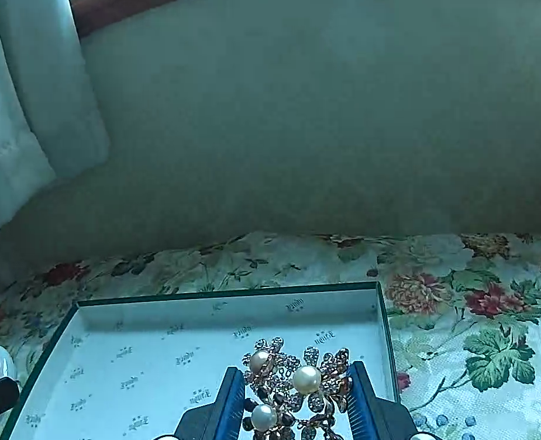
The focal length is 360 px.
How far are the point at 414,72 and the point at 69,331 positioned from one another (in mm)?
516

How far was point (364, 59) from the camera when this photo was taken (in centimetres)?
41.6

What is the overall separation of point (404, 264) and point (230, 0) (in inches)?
15.61

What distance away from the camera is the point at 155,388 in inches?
10.96

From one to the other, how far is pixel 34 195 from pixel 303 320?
363mm

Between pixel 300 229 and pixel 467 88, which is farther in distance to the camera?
pixel 300 229

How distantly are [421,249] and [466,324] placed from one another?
141 mm

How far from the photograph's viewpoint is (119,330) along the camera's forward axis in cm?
35.6

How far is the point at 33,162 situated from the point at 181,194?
0.750 ft

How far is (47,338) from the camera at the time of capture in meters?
0.383

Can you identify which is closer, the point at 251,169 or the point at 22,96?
the point at 22,96

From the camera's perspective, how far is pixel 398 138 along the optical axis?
0.457m

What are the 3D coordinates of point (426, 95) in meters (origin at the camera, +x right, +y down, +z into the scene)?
(0.199, -0.172, 0.424)

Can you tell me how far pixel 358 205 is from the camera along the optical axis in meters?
0.510

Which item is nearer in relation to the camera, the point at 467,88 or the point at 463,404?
the point at 463,404

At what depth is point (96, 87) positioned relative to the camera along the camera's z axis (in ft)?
1.533

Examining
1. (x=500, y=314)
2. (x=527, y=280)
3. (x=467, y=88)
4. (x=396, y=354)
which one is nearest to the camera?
(x=396, y=354)

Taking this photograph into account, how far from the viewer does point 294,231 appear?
0.541 m

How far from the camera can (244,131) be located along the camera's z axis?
481mm

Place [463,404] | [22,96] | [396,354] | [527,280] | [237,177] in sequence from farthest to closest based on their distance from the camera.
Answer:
[237,177] > [22,96] > [527,280] > [396,354] > [463,404]

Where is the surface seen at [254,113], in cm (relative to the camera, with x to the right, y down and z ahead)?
(-2.3, -14.5, 46.9)

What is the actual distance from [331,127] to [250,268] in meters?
0.215

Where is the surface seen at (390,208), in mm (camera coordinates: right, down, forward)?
(174, -20, 505)
